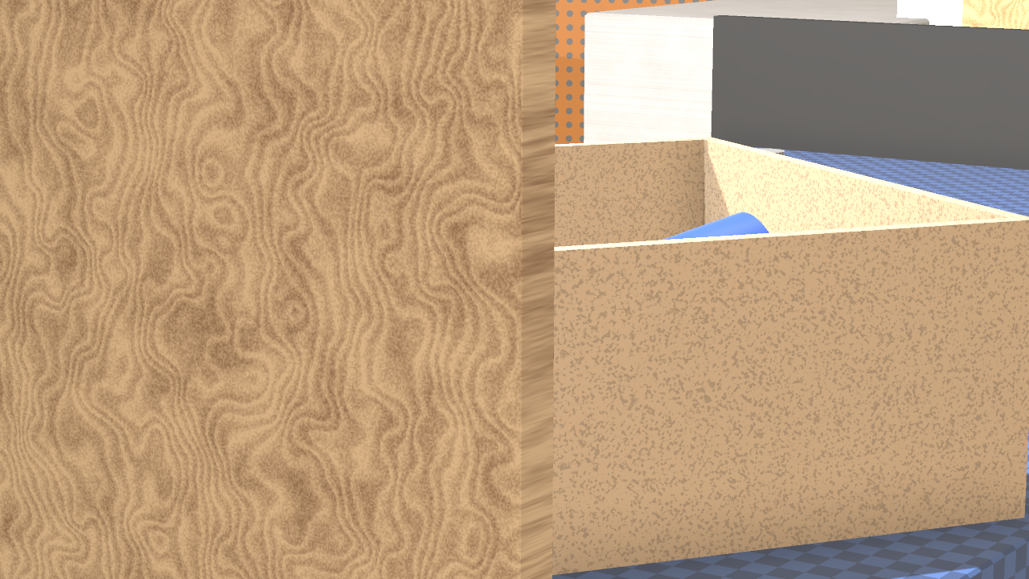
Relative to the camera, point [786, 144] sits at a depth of 289 cm.
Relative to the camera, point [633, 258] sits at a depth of 115 cm.
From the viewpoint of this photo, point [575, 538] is 117 cm away.
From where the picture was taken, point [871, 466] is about 123 cm away.
